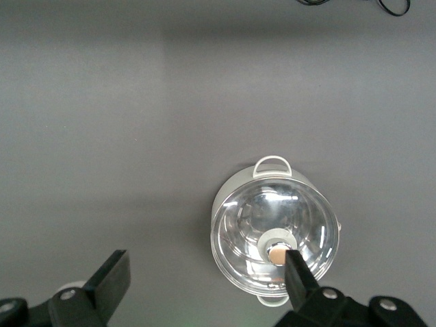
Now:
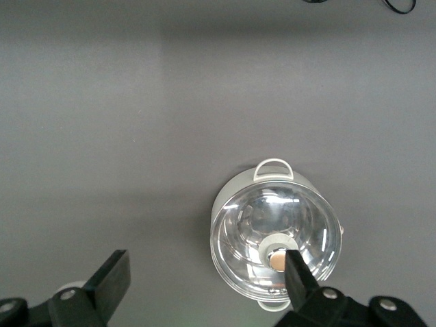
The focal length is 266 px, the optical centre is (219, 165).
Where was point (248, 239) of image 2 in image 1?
[247, 236]
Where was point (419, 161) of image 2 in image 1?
[415, 159]
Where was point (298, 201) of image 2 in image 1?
[296, 198]
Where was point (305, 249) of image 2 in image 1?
[304, 246]
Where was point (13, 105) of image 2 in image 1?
[18, 105]
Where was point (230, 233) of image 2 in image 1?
[230, 230]
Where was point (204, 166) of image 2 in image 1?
[204, 165]
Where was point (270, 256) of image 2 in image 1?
[268, 250]
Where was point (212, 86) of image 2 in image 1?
[212, 86]
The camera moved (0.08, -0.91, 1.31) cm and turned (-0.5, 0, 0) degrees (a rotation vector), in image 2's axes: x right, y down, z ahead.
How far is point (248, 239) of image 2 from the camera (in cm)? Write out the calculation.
In image 1: (247, 236)
Lens distortion: small
Without the rotation = (247, 236) rotated by (0.5, 0, 0) degrees = (247, 234)
Parallax in y = 234 - 239 = -5 px, too small to triangulate
Depth ~ 58.8 cm
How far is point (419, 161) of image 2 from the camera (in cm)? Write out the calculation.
In image 1: (415, 159)
Lens distortion: small
Without the rotation = (415, 159) rotated by (0.5, 0, 0) degrees = (415, 157)
Parallax in x = 415 - 419 = -4 px, too small to triangulate
Depth ~ 58.1 cm
